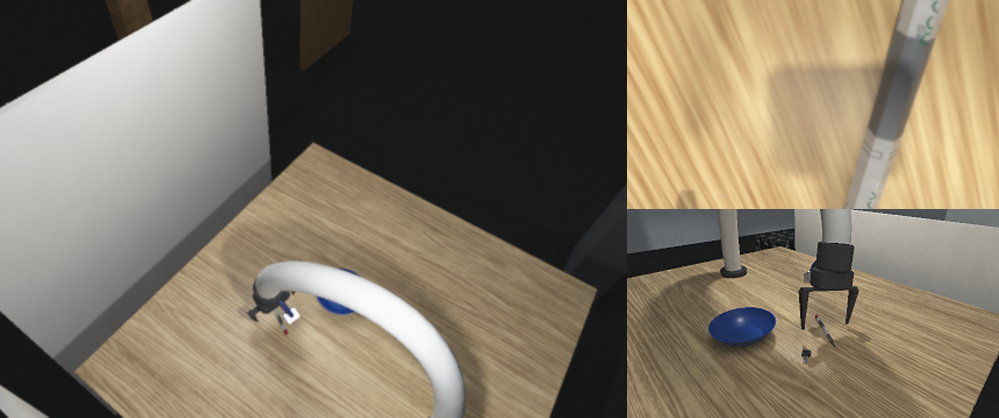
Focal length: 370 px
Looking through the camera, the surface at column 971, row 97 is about 9.8 centimetres away.
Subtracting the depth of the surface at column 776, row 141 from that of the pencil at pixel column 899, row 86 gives -2.5 centimetres.
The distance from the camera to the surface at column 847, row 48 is 9.8 centimetres.
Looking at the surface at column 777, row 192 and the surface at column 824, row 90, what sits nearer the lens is the surface at column 824, row 90.
